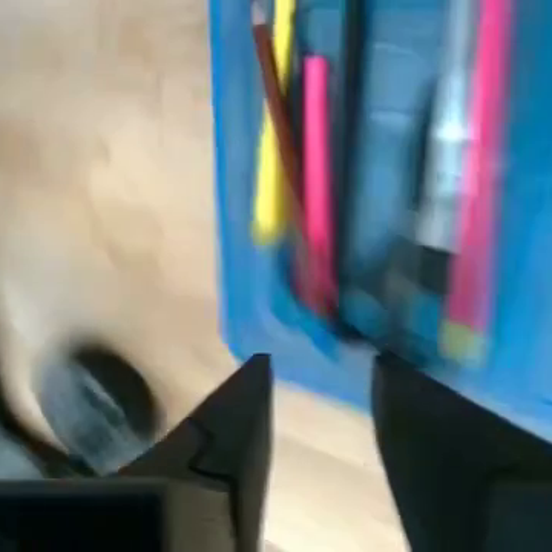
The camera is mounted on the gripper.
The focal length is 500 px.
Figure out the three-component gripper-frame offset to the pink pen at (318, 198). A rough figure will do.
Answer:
13mm right, 11mm up, 144mm forward
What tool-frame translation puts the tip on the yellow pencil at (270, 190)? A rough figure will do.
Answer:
10mm left, 12mm up, 160mm forward
